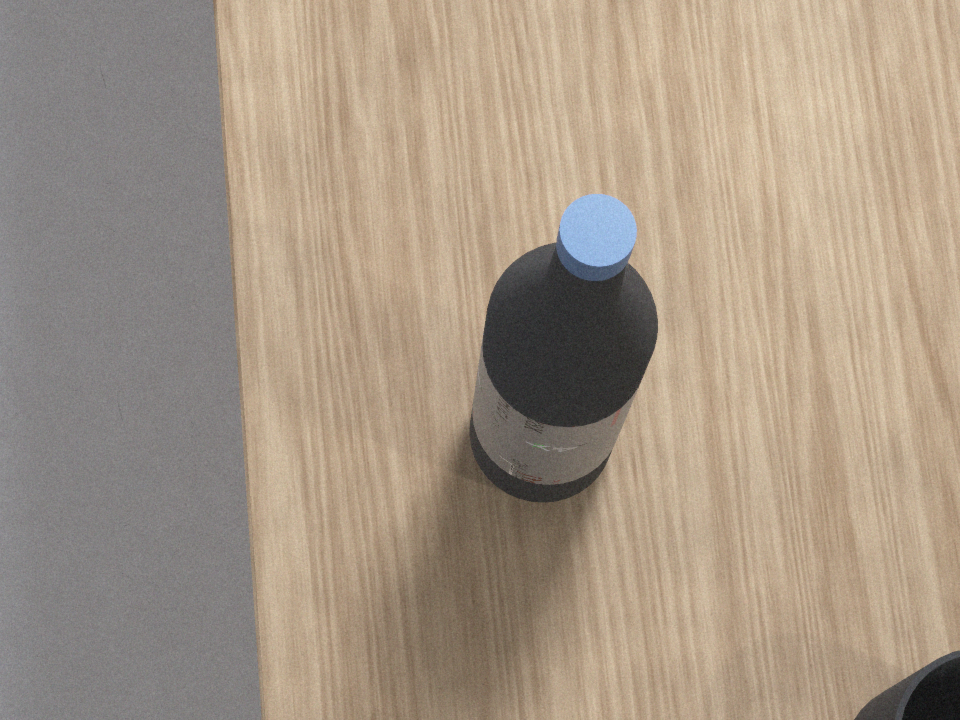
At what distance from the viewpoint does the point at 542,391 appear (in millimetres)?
894

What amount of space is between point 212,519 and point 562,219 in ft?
4.01

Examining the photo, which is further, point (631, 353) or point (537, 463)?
point (537, 463)

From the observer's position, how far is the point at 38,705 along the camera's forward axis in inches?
75.25

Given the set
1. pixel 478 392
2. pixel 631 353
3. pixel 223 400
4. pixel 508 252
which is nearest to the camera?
pixel 631 353

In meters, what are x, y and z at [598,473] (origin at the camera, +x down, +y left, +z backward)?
(0.059, -0.061, -1.069)

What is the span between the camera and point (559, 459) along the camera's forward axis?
988mm

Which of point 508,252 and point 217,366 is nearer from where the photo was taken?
point 508,252

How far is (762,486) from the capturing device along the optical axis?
1083mm

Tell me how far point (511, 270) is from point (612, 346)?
6.2 cm

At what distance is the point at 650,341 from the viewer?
901 mm

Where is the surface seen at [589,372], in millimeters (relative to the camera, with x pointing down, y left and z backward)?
(5, -47, -881)

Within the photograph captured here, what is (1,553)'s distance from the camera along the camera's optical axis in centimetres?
195.1

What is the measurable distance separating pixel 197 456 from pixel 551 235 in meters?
0.94

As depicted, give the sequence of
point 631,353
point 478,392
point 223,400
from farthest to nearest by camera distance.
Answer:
1. point 223,400
2. point 478,392
3. point 631,353

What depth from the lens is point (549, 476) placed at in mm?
1021

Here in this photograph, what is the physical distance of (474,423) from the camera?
1.04 meters

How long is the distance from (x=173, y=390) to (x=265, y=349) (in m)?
0.93

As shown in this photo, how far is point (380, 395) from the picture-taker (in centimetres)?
108.8

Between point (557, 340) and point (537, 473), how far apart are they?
163 millimetres

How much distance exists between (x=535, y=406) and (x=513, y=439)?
6.9 cm

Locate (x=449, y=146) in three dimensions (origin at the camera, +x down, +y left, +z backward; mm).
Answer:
(-117, 17, -1132)
